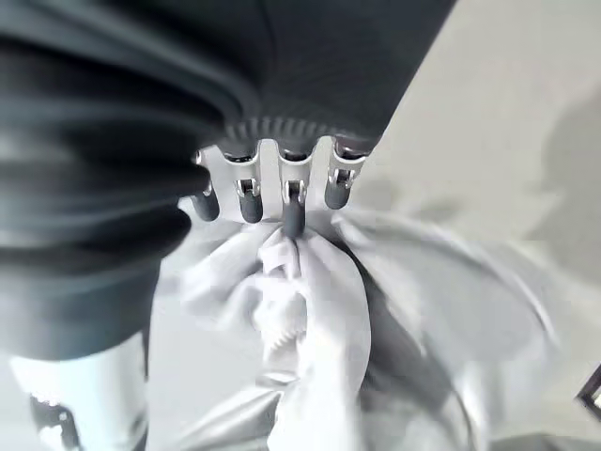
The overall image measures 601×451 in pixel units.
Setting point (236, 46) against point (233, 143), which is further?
point (233, 143)

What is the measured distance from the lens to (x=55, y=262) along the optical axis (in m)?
0.064

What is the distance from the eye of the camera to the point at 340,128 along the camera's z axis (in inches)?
4.19

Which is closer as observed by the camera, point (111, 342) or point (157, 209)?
point (157, 209)

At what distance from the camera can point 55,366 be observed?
9.9 centimetres

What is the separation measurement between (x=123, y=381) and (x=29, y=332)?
0.074 metres

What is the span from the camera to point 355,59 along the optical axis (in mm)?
79

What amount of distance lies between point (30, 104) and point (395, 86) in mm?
89

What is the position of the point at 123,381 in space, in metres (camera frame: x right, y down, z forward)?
(-0.068, 0.060, 0.125)

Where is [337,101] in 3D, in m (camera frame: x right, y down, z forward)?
(0.016, -0.043, 0.093)

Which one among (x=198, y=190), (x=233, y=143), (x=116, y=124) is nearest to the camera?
(x=116, y=124)

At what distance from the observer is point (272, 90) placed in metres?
0.082

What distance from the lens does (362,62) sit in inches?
3.16

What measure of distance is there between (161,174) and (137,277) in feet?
0.078

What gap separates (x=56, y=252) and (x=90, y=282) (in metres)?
0.015

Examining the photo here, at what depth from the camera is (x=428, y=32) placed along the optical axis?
7.2cm

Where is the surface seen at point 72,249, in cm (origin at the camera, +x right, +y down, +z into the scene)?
(-4.6, 0.2, 6.4)

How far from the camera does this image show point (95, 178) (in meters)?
0.053

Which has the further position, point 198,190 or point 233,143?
point 233,143

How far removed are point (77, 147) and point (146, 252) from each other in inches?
0.93

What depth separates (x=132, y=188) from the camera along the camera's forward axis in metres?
0.059

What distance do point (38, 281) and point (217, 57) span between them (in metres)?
0.059

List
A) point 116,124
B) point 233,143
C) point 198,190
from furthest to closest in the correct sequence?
1. point 233,143
2. point 198,190
3. point 116,124
